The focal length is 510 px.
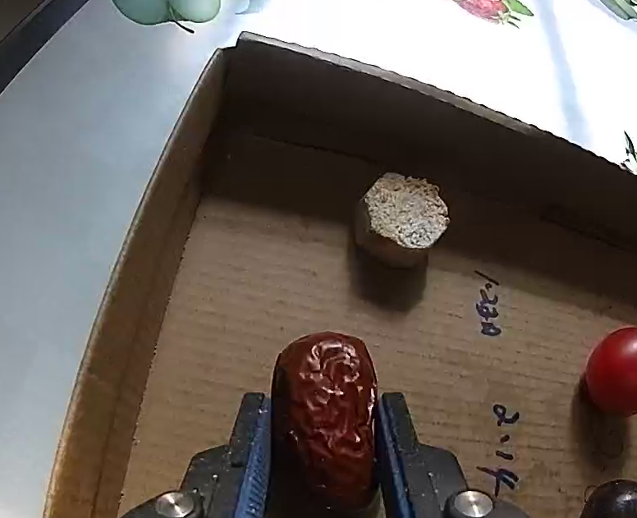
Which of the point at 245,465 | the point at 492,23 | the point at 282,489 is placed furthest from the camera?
the point at 492,23

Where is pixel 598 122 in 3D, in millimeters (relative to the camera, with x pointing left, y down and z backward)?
(-146, -72, -229)

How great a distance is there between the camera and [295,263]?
14.8cm

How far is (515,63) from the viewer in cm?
23.1

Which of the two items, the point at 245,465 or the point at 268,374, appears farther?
the point at 268,374

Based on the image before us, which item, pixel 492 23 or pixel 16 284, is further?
pixel 492 23

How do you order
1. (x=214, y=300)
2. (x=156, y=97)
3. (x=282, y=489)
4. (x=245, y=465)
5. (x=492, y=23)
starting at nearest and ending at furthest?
1. (x=245, y=465)
2. (x=282, y=489)
3. (x=214, y=300)
4. (x=156, y=97)
5. (x=492, y=23)

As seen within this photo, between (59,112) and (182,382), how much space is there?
8.8 centimetres

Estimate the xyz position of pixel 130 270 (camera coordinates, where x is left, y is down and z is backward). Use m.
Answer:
(0.041, 0.002, -0.104)

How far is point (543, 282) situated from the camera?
166mm

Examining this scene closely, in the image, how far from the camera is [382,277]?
0.496 ft

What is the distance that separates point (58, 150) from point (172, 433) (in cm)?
8.6

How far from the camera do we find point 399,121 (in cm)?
15.2

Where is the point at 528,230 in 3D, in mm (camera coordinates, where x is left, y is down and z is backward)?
(-77, -11, -173)

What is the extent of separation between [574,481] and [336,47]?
19.0 centimetres

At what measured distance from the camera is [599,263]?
17.8cm

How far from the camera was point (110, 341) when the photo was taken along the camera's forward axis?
3.88 inches

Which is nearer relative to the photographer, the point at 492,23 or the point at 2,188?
the point at 2,188

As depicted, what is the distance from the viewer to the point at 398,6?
0.752ft

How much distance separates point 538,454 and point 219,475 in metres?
0.101

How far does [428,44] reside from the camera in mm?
219

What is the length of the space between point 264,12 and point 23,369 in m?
0.170

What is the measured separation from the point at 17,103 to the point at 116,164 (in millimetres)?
37
